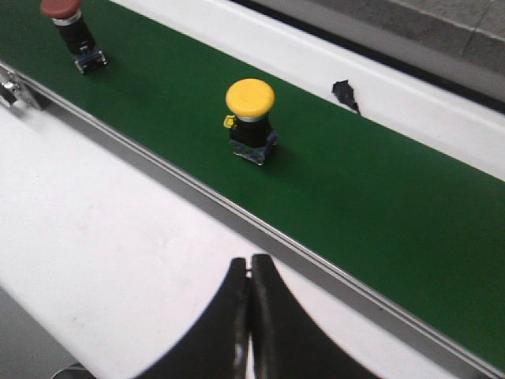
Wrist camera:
Operator: Tell me how wide the yellow button at (249, 98) is. Answer in a sentence.
Robot: The width of the yellow button at (249, 98) is 3.6 cm.
Operator: Find the depth of the yellow button at (249, 98). Answer in a sentence.
Robot: As far as I can tell, the yellow button at (249, 98) is 29.1 cm from the camera.
